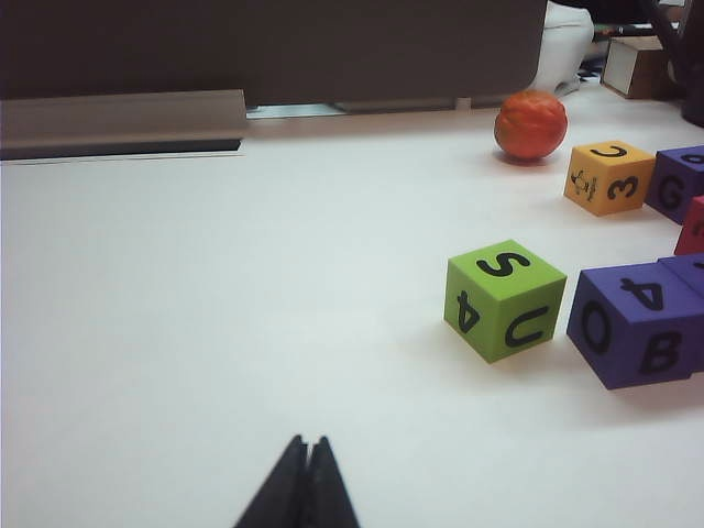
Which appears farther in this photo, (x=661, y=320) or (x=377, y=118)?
(x=377, y=118)

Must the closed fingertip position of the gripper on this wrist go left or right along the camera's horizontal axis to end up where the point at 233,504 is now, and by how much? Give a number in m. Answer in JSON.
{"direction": "left", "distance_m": 0.050}

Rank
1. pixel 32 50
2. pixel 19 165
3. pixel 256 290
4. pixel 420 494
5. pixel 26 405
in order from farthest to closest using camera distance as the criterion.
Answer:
pixel 32 50
pixel 19 165
pixel 256 290
pixel 26 405
pixel 420 494

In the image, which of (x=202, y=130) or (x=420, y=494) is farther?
(x=202, y=130)

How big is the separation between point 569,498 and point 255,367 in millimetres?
185

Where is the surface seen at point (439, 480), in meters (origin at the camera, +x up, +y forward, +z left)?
(-0.105, 0.242, -0.039)

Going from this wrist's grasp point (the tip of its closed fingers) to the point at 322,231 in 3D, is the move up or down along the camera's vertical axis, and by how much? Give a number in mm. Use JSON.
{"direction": "up", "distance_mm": 65}

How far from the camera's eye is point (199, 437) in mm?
270

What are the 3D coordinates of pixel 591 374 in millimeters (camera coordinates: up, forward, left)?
(-66, 297, -137)

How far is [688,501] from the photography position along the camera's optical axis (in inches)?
8.98

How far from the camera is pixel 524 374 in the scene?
0.299 metres

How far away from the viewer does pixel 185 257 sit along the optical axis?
0.425 m

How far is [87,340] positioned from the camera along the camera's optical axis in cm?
34.1

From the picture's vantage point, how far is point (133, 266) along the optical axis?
41.7cm

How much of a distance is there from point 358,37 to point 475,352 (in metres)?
0.521

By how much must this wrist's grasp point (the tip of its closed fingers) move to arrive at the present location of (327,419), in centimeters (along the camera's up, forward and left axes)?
(-4.9, 18.0, 0.8)

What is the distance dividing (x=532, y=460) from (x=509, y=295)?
87 millimetres

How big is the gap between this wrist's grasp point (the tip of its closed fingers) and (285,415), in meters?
0.193

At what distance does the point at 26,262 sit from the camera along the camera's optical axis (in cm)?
43.0

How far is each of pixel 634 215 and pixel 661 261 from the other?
0.569 feet

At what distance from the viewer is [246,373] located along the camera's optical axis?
1.009 ft

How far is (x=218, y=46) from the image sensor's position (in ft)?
2.243

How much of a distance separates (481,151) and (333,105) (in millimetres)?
288

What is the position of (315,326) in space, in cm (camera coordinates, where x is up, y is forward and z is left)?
(-4.4, 34.3, 3.0)

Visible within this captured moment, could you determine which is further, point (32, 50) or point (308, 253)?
point (32, 50)

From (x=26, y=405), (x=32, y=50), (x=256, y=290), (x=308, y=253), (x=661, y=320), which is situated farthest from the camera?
(x=32, y=50)

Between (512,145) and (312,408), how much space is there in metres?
0.396
